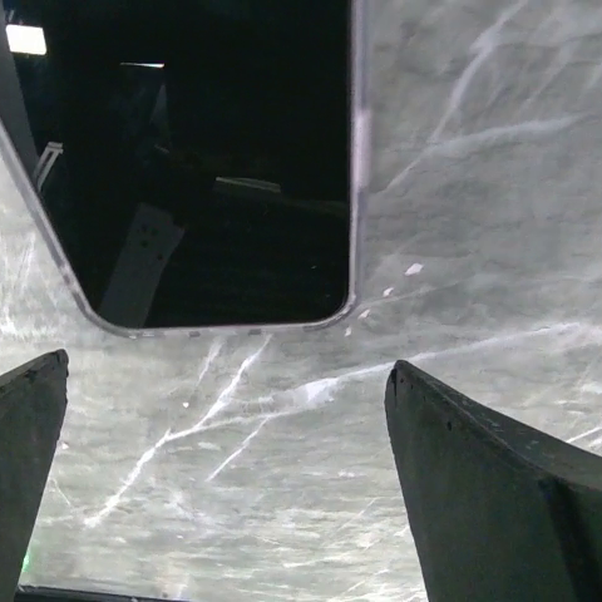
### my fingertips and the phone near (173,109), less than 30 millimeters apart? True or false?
False

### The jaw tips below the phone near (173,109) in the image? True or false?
True

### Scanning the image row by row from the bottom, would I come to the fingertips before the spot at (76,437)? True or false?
False

